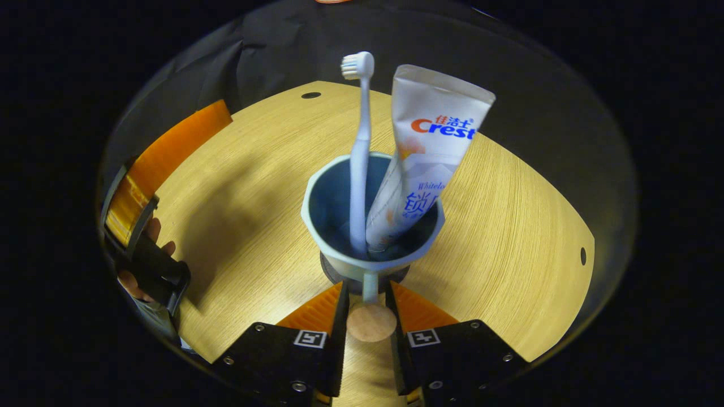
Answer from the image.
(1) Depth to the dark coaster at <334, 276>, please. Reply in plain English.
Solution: The distance between the lens and the dark coaster at <334, 276> is 6.7 in.
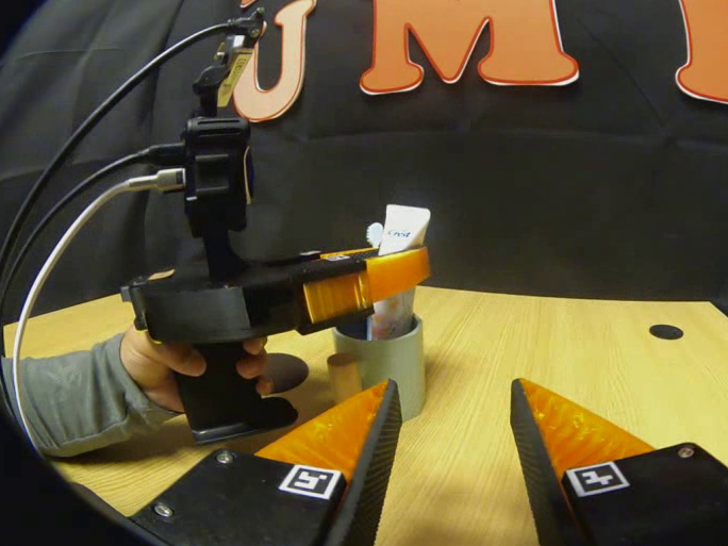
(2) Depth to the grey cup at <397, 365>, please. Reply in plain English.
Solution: The distance between the lens and the grey cup at <397, 365> is 10.5 in.
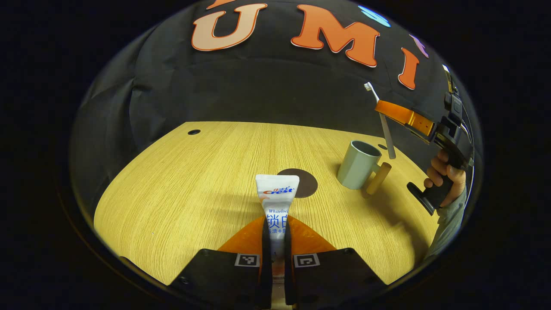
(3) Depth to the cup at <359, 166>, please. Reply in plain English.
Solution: The distance between the lens and the cup at <359, 166> is 9.2 in.
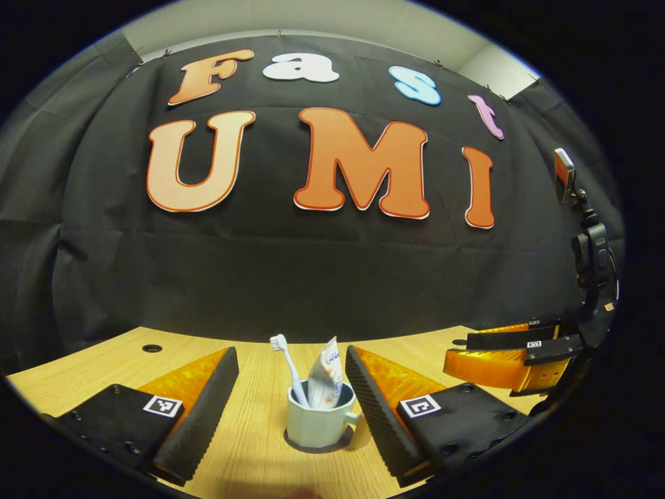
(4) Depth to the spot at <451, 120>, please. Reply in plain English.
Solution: The distance between the lens and the spot at <451, 120> is 24.6 in.
